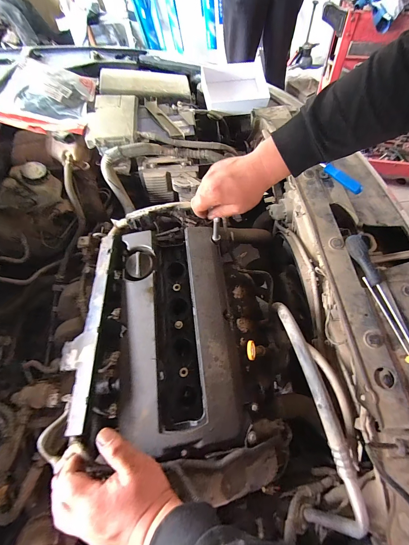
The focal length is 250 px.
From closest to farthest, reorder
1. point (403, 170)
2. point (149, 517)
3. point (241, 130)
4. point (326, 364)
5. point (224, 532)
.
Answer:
point (224, 532), point (149, 517), point (326, 364), point (241, 130), point (403, 170)

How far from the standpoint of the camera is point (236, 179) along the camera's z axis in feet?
1.25

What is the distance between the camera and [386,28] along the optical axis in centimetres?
68.2

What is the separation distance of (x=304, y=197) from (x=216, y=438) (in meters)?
0.50

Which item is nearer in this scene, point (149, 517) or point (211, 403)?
point (149, 517)

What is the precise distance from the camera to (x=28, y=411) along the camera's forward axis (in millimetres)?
465

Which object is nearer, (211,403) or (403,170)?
(211,403)

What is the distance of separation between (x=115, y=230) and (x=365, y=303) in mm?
532

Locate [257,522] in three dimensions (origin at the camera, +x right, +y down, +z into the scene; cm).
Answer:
(11.2, 48.0, 54.0)

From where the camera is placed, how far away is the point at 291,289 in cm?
70.4

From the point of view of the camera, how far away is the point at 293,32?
4.152 feet

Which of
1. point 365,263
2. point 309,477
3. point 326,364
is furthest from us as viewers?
point 309,477

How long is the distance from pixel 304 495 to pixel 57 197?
826 mm

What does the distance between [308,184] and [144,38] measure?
1.59m

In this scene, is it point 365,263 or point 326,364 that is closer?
point 365,263

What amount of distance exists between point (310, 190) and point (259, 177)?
237 millimetres

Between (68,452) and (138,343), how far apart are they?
166 millimetres

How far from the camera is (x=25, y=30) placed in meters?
1.32

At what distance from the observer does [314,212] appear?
52.3cm

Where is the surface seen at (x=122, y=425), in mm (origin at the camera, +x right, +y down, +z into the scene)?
(-122, 234, 439)

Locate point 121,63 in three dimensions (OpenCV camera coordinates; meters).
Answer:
(-0.254, -0.659, 0.743)

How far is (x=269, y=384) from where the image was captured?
626 millimetres

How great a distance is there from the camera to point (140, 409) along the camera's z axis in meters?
0.44
